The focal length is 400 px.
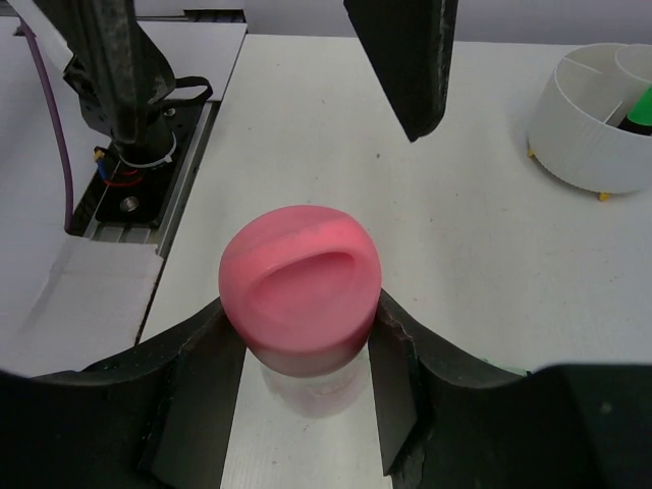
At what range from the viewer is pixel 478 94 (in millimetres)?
528

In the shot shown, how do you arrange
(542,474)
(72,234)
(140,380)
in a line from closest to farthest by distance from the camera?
(542,474), (140,380), (72,234)

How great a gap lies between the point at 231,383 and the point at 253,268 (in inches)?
1.87

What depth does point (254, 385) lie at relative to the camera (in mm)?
331

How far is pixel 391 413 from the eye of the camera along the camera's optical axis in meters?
0.097

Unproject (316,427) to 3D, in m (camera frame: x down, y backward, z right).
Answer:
(0.139, -0.313, -0.008)

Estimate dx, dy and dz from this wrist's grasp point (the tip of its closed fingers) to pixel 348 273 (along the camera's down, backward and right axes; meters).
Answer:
(-0.011, 0.055, 0.012)

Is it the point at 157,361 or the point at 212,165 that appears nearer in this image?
the point at 157,361

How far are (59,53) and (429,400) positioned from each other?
1.357ft

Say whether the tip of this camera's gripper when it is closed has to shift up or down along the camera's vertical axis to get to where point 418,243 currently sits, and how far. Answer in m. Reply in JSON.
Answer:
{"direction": "up", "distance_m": 0.023}

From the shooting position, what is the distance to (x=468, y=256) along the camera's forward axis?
394 mm

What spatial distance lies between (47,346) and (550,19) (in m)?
0.766

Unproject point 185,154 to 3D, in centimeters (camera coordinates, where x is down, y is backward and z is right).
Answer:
(-11.5, -47.3, -16.7)

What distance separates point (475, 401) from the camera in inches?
1.80

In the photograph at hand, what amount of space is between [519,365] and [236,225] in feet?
0.974

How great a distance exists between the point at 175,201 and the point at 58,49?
6.61 inches

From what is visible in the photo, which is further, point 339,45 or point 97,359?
point 339,45

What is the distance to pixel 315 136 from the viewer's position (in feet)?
1.605

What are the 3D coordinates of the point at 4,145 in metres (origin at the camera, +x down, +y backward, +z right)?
(-0.132, -0.495, -0.404)

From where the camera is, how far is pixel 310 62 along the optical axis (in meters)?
0.571

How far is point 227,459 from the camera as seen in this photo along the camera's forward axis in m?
0.301

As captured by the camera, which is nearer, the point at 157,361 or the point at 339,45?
the point at 157,361

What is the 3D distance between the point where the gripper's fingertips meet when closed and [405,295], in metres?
0.239

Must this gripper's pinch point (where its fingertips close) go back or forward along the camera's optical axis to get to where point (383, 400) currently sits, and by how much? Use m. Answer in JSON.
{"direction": "back", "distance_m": 0.041}

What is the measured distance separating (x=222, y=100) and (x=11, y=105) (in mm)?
290

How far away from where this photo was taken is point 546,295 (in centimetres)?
37.0

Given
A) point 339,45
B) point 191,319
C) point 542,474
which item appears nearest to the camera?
point 542,474
